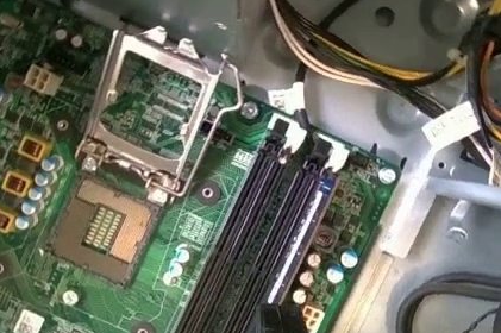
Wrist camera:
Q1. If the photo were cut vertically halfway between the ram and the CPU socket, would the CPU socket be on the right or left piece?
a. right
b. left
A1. b

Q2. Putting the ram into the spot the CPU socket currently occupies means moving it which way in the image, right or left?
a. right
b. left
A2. b

